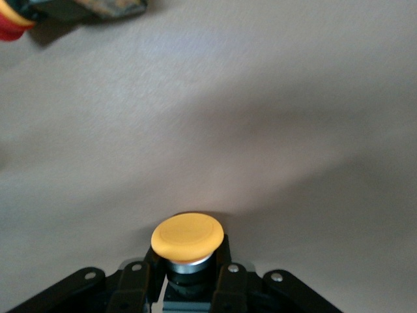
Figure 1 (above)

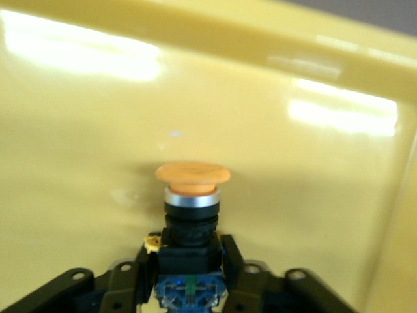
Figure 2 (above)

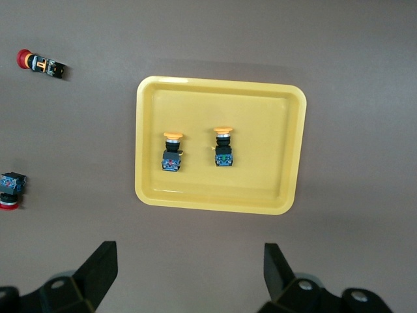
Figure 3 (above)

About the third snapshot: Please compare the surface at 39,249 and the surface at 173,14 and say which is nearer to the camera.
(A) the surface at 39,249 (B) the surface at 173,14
(B) the surface at 173,14
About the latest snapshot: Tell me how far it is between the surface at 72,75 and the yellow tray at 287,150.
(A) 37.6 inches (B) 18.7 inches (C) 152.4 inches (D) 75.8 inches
(B) 18.7 inches
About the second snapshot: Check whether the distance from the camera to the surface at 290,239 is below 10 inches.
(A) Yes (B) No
(A) Yes
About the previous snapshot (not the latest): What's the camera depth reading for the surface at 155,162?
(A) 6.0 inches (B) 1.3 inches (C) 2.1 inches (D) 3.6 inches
(A) 6.0 inches
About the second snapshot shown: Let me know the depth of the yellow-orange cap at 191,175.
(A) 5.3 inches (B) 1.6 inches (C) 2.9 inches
(A) 5.3 inches
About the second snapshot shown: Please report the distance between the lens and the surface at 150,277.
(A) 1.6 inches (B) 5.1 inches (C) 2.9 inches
(B) 5.1 inches
